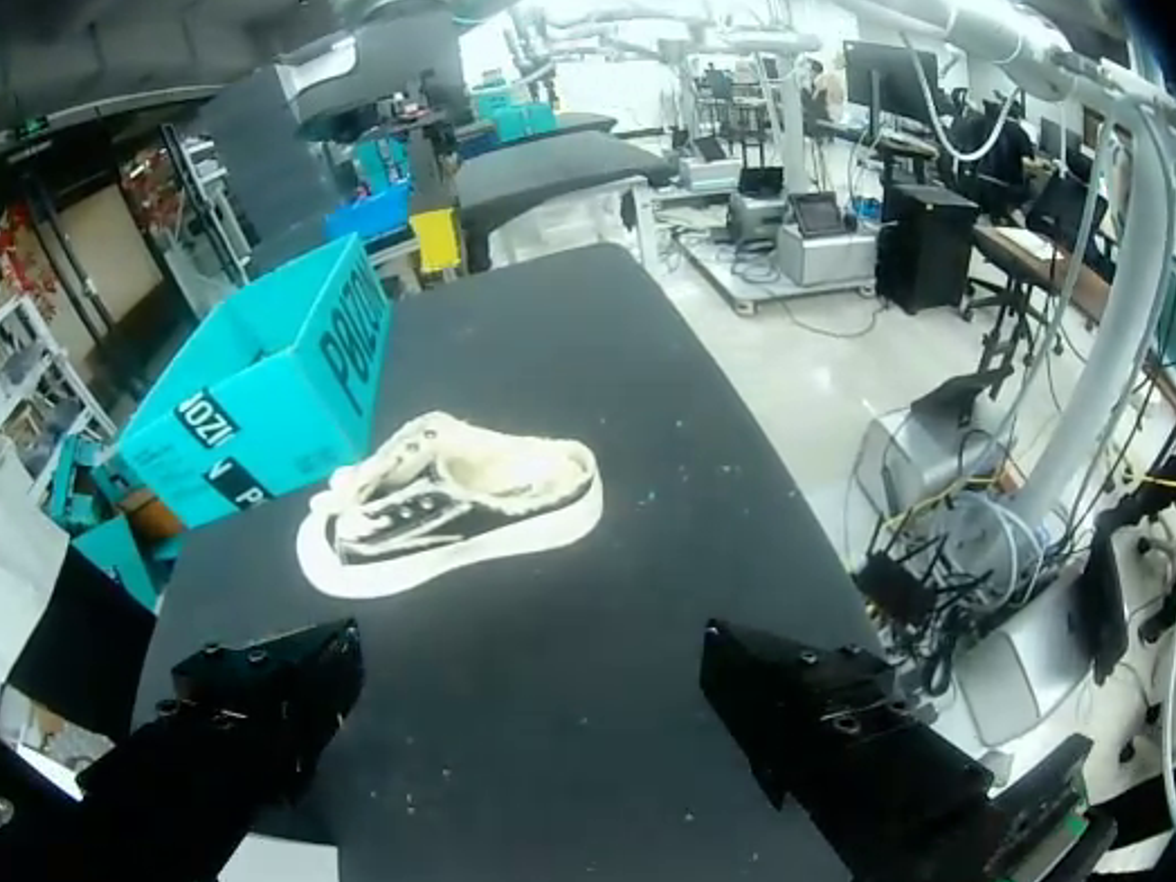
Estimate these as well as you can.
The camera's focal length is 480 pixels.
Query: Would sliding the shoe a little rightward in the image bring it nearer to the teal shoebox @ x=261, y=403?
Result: no
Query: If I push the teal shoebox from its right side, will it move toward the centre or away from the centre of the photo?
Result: away from the centre
